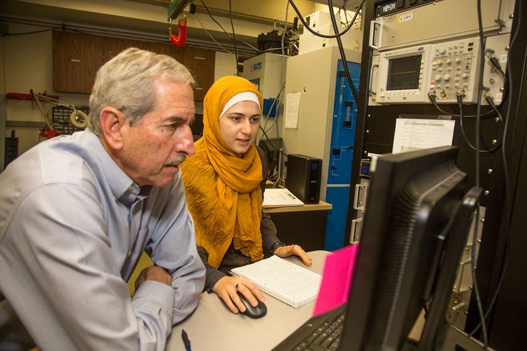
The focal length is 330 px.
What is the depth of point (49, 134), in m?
3.63
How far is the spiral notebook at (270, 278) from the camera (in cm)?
98.1
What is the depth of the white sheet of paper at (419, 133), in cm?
110.5
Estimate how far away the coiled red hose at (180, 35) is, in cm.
268.7
